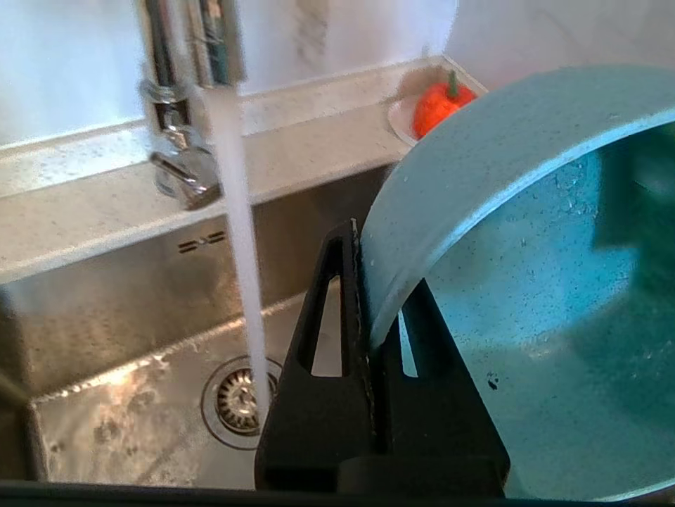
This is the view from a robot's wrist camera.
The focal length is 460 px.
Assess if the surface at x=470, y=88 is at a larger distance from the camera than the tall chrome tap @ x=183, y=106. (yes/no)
yes

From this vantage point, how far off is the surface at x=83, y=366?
around 50.9 centimeters

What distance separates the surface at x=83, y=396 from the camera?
around 51.9 centimeters

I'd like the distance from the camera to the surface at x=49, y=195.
around 42.8 centimeters

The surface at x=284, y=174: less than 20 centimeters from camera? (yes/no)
no

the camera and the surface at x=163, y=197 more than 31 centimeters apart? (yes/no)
yes

